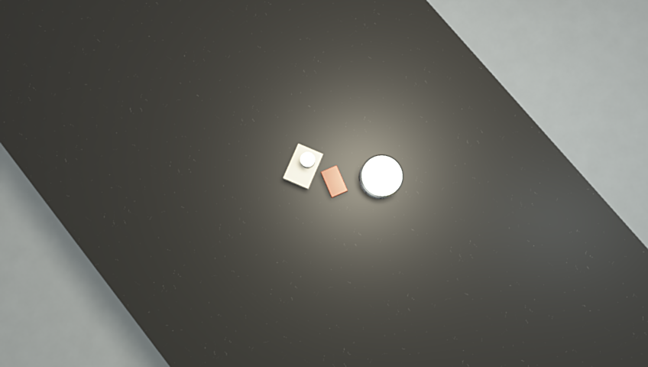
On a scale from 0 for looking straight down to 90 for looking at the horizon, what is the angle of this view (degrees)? Approximately 6 degrees.
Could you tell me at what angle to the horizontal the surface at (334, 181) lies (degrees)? Approximately 0 degrees.
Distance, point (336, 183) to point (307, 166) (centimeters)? Approximately 7 cm.
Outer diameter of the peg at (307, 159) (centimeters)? Approximately 3 cm.
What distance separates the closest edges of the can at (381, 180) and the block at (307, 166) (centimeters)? Approximately 8 cm.
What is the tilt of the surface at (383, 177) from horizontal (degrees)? Approximately 0 degrees.
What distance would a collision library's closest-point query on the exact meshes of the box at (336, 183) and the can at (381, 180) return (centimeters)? Approximately 3 cm.
